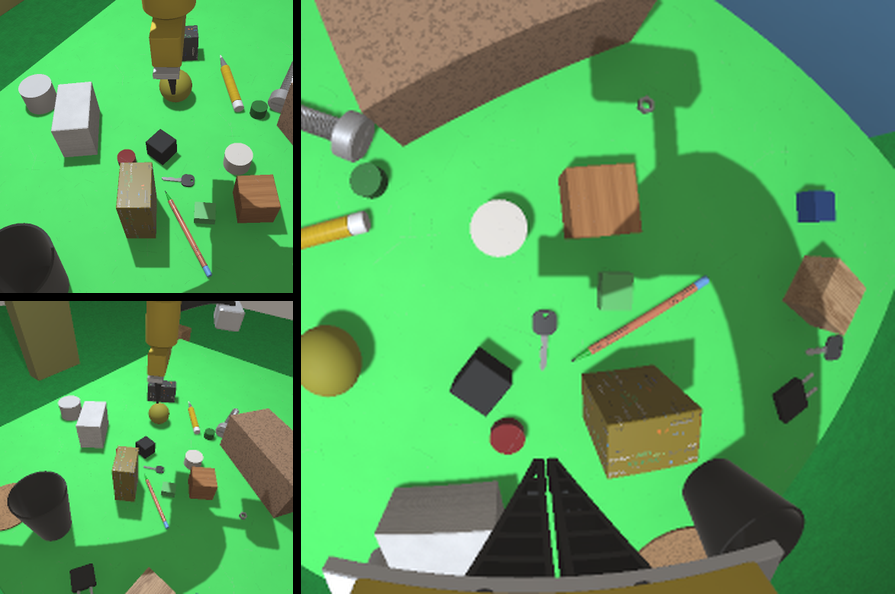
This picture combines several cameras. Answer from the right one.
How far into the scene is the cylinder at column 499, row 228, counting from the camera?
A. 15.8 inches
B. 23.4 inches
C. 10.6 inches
C
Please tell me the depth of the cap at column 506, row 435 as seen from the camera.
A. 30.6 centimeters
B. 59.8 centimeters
A
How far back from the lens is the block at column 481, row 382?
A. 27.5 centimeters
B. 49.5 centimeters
A
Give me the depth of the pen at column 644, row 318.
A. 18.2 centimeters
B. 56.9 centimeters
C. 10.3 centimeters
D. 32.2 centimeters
D
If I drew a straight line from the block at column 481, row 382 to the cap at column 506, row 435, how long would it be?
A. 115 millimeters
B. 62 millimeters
B
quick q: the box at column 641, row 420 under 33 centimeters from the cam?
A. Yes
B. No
A
